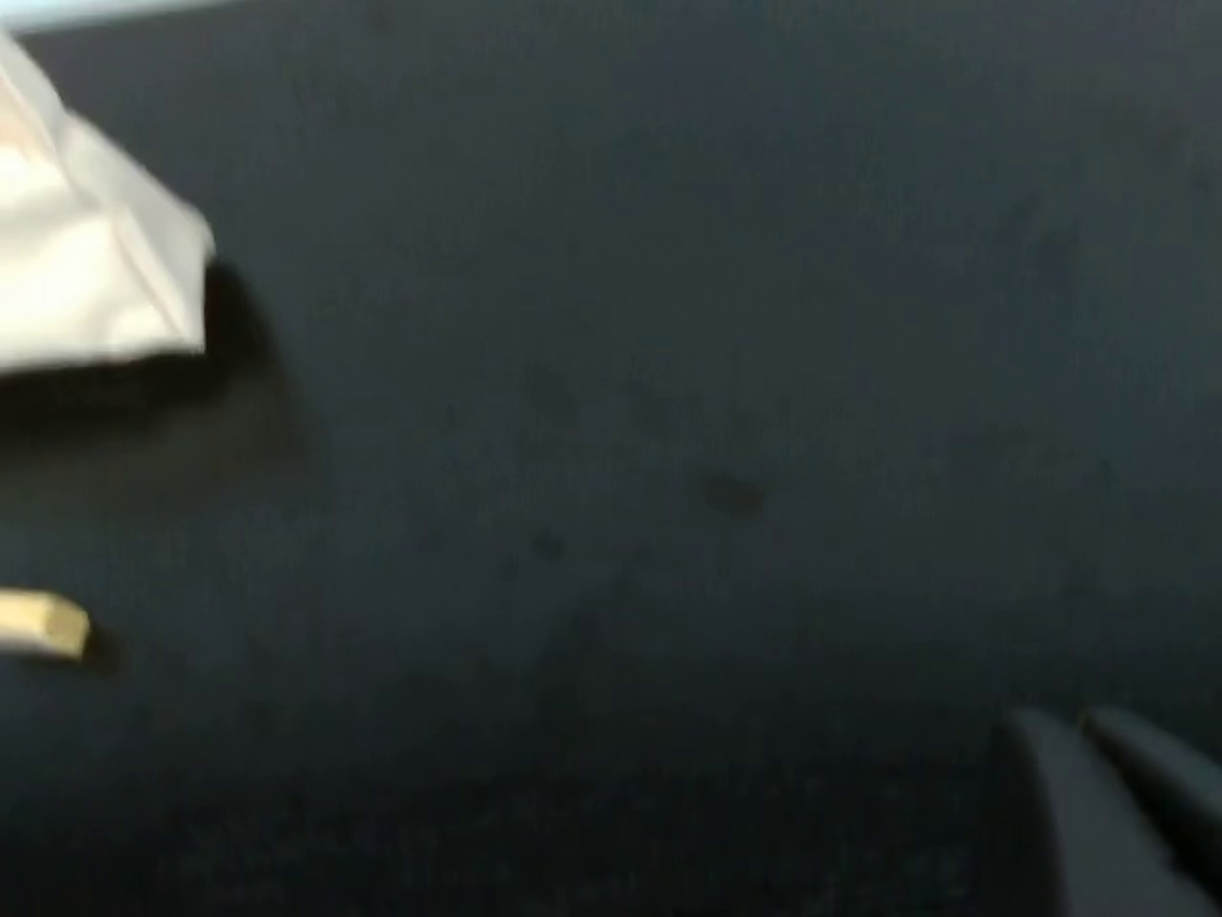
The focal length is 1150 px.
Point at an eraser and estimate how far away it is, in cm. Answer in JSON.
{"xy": [42, 625], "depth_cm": 37.8}
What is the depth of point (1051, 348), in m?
0.382
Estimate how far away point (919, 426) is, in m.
0.375
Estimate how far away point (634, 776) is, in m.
0.340
